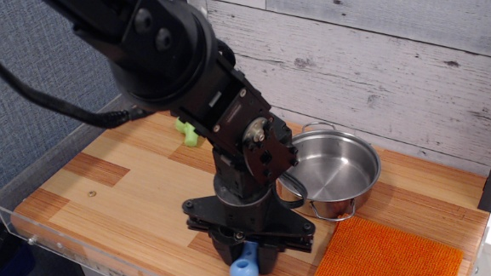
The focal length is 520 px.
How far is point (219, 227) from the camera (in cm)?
39.9
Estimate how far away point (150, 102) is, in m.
0.218
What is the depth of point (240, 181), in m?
0.324
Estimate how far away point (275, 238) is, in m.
0.391
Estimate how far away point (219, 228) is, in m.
0.398
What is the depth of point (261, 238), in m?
0.397
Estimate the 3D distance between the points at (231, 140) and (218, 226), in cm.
13.5
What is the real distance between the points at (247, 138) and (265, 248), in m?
0.128
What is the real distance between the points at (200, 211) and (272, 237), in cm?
5.8
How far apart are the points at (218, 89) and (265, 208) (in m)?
0.142
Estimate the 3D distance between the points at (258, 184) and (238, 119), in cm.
7.9
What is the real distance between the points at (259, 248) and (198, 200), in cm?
5.9
